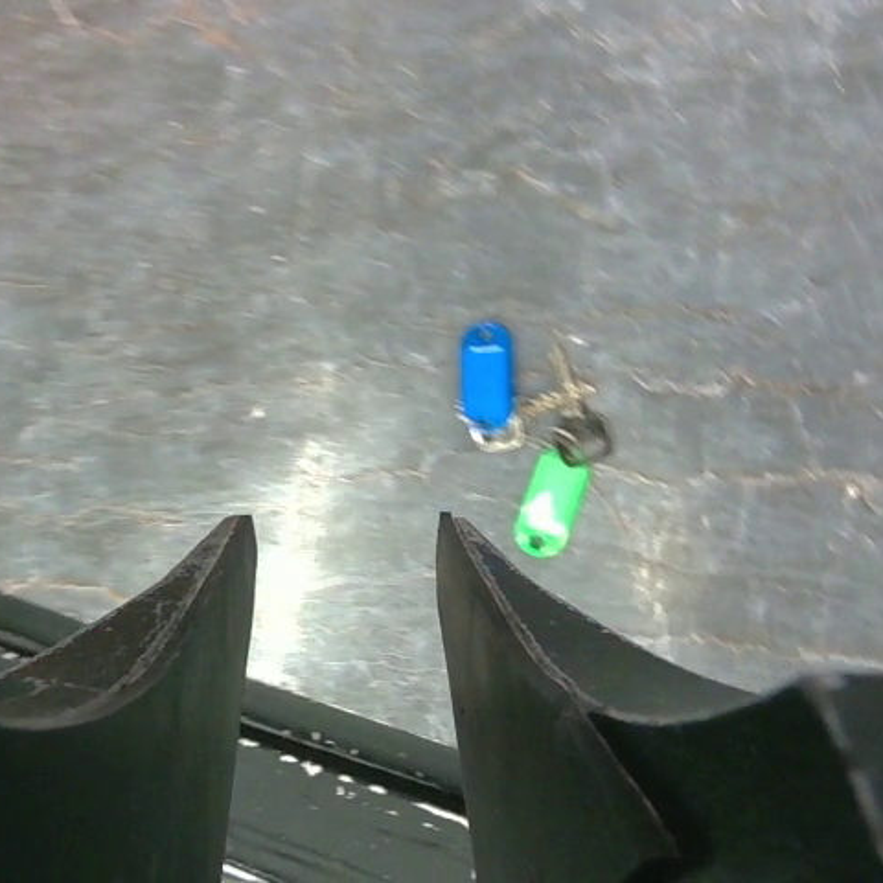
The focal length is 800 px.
Say right or left: where are the gripper jaws relative to the green-tagged key located at [556, 488] in the photo?

left

To bring the blue key located at [486, 341] over to the green-tagged key located at [556, 488], does the robot need to move it down or up in the image?

down

To line the gripper up with the blue key located at [486, 341] along the image's horizontal axis, should it move left or right?

right

